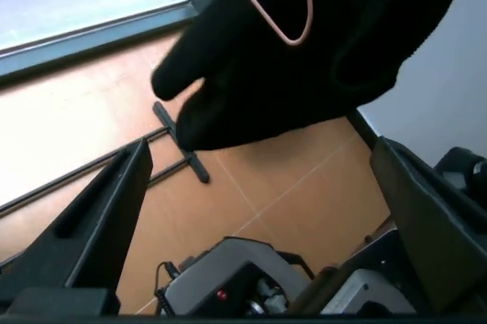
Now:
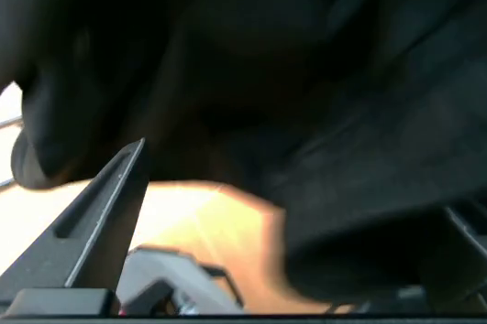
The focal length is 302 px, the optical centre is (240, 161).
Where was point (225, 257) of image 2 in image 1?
hidden
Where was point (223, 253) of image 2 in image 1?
hidden
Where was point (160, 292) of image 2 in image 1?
[249, 275]
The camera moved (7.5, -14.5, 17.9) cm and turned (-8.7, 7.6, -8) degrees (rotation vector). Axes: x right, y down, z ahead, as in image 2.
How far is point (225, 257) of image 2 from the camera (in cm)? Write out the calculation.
Match in image 1: hidden, so can't triangulate
Depth ≈ 120.2 cm
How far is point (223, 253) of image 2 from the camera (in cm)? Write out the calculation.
Match in image 1: hidden, so can't triangulate
Depth ≈ 119.9 cm
